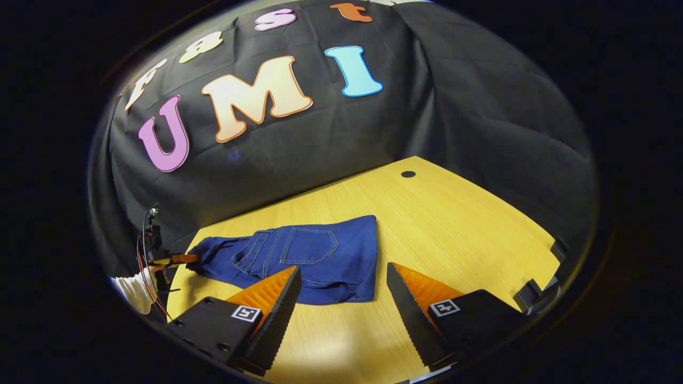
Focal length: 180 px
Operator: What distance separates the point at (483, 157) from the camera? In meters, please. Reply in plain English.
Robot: Roughly 0.662 m from the viewpoint.
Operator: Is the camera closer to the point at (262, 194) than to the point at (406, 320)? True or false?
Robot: False.
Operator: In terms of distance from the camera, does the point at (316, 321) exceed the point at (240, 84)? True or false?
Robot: False.
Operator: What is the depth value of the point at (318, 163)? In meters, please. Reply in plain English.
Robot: The camera is 0.650 m from the point at (318, 163).
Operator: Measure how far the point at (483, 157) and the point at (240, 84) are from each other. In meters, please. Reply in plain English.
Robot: It's about 1.177 m.
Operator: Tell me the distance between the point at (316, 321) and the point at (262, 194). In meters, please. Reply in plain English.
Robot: About 0.567 m, straight-line.
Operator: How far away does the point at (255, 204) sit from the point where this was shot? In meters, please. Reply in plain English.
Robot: The camera is 0.658 m from the point at (255, 204).
